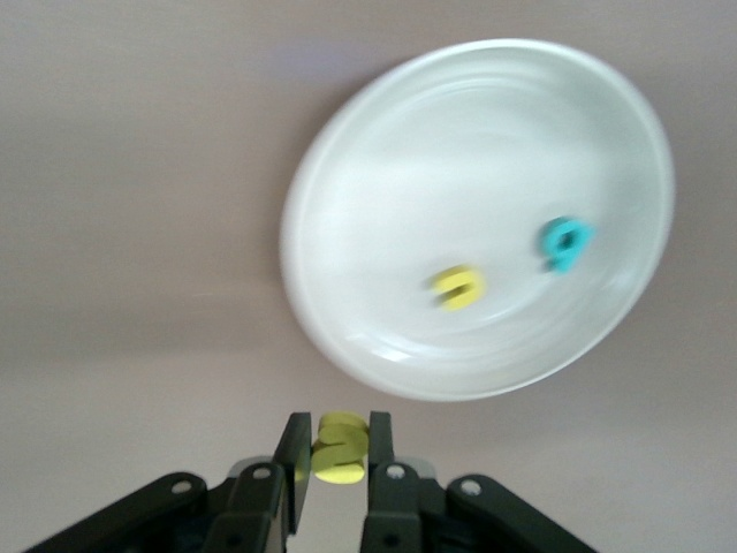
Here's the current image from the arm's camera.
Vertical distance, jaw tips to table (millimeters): 113
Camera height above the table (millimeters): 232
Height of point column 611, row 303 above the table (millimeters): 19
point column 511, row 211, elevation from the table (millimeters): 0
